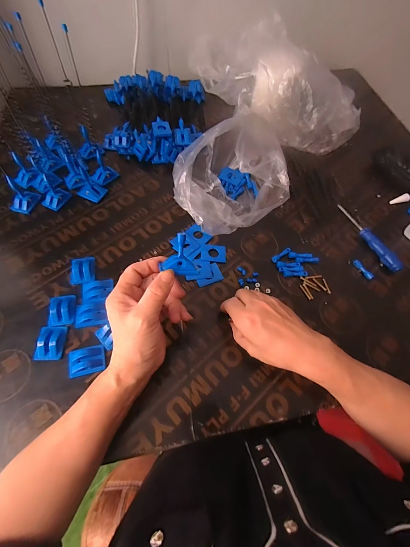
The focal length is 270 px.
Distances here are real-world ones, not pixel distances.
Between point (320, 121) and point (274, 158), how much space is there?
0.475 feet

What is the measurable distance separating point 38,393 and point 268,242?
0.40 m

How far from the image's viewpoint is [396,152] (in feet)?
1.84

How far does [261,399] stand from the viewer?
13.53 inches

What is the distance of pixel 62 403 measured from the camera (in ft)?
1.10

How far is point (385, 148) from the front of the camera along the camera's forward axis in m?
0.56

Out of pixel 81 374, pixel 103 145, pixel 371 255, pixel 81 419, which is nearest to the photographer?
pixel 81 419

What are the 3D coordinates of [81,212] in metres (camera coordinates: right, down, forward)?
(-0.221, -0.110, 0.479)

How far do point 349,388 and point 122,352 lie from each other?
0.25 m

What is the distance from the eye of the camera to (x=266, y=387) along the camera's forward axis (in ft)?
1.15

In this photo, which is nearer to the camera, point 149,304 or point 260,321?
point 149,304

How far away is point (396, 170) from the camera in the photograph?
55.3 centimetres

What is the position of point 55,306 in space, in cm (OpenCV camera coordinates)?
(-21.3, 4.6, 38.2)

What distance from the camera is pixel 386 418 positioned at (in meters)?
0.30

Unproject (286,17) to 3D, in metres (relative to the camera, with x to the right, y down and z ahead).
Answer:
(0.268, -0.837, 0.875)

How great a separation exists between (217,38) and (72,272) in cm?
67.8

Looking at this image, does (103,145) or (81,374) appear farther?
(103,145)

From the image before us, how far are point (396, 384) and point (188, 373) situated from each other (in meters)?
0.25

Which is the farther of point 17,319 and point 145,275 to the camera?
point 17,319

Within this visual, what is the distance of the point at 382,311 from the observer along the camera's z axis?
408 mm

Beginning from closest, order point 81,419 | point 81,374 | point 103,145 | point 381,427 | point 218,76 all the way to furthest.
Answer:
point 81,419 → point 381,427 → point 81,374 → point 103,145 → point 218,76

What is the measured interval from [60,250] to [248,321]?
329 millimetres

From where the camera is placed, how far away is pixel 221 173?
53.3 cm
